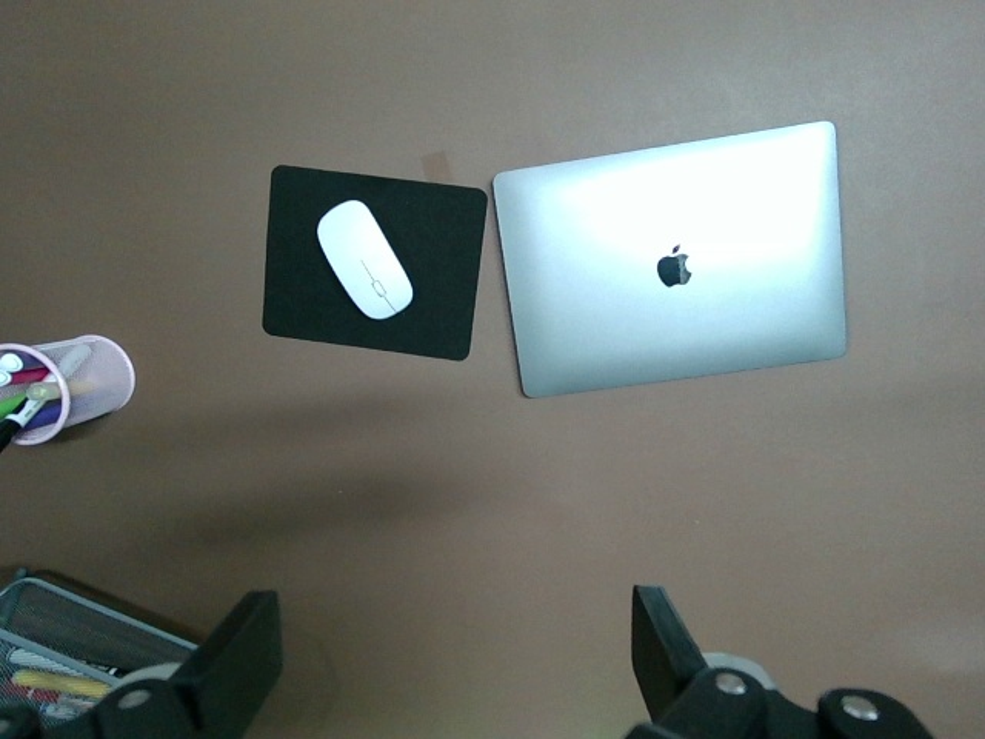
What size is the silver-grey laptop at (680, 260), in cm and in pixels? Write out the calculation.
True size ≈ 30.0 cm
Edge pixels: (508, 285), (839, 238)
Size in the image = √((839 - 508)² + (285 - 238)²) = 334 px
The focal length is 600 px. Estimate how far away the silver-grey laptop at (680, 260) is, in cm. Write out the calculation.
Distance = focal length × true size / size in the image = 600 × 30.0 / 334 = 53.9 cm
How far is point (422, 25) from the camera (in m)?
0.528
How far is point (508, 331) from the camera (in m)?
0.571
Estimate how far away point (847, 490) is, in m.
0.575
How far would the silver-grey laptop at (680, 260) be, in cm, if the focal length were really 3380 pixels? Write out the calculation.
Distance = focal length × true size / size in the image = 3380 × 30.0 / 334 = 303.6 cm
